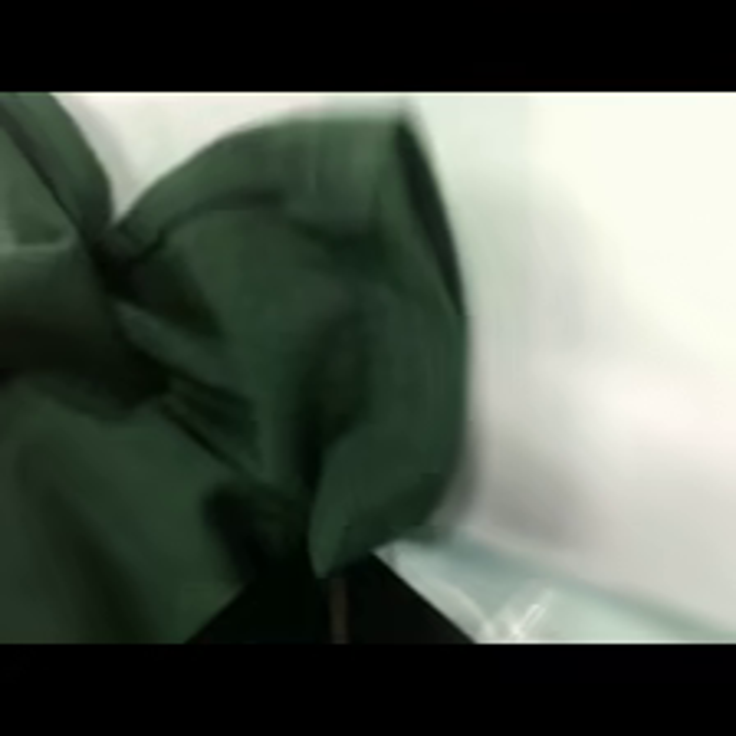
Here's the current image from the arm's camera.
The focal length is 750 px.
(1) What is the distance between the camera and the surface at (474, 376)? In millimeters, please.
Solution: About 139 mm from the camera.
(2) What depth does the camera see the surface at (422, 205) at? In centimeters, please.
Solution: Roughly 13.1 cm from the viewpoint.
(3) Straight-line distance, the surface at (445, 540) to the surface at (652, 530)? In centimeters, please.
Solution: 4.5 cm
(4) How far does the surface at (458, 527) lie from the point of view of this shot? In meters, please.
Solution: Approximately 0.158 m.
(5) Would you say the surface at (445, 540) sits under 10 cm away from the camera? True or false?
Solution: false
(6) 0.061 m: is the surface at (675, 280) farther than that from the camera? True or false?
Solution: true
